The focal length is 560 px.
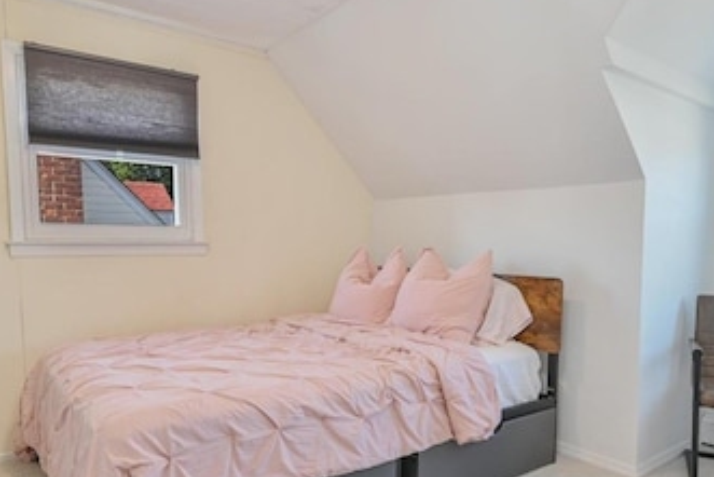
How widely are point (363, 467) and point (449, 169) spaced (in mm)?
2040

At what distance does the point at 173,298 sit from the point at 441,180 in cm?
183

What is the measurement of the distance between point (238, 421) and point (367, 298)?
1.62 metres

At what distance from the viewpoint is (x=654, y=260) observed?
9.11ft

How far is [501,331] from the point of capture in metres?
2.91

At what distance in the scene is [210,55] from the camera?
3.52m

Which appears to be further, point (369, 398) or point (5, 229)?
point (5, 229)

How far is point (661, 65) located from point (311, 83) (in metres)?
2.00

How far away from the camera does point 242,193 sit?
3637 millimetres

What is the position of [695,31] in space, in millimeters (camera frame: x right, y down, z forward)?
(1505, -899, 2521)

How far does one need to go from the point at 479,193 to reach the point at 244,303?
167 centimetres

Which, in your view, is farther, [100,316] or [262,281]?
[262,281]

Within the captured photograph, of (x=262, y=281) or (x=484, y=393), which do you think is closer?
(x=484, y=393)

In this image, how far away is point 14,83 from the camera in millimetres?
2904

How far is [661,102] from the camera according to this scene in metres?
2.77

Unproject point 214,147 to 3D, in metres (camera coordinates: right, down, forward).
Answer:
(-0.86, -0.53, 3.52)

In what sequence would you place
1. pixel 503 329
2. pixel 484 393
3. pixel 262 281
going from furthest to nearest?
1. pixel 262 281
2. pixel 503 329
3. pixel 484 393

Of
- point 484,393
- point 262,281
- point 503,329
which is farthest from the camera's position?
point 262,281

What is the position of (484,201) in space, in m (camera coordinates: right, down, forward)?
(0.81, -0.21, 3.51)

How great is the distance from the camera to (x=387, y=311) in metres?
3.30

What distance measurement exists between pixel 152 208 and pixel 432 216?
179cm

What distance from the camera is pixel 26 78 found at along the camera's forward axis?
292 cm

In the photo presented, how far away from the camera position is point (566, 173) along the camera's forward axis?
2995 millimetres
